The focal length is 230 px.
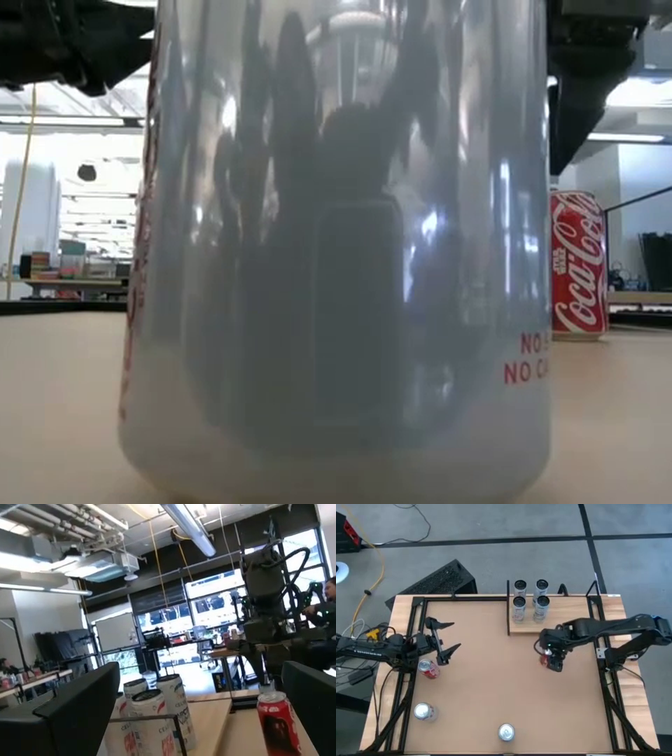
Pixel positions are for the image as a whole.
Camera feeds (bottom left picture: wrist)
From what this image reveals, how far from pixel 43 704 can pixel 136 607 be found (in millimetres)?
5237

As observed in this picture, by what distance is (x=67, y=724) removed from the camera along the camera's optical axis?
2.70 inches

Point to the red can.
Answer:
[278,724]

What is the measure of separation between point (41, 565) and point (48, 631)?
1309 millimetres

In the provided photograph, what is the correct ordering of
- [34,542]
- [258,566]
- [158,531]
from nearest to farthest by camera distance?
[258,566], [34,542], [158,531]

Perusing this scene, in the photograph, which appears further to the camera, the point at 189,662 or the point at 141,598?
the point at 141,598

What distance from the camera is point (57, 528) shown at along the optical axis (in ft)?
11.822

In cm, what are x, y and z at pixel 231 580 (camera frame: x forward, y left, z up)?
(453.4, -128.6, 99.9)

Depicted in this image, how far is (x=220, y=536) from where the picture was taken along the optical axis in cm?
455.8

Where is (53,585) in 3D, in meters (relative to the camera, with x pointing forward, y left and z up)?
(4.787, 2.369, 0.917)

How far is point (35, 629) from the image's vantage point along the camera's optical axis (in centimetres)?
450.4

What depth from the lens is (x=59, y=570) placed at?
4.728 metres

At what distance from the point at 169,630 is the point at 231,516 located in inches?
100.58

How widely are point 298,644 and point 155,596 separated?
15.755 ft

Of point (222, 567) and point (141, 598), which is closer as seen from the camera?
point (222, 567)

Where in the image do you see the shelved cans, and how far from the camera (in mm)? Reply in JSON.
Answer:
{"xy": [153, 713], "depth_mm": 374}

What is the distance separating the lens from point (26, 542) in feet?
11.863

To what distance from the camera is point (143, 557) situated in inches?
206.88

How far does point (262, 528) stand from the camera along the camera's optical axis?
4201mm
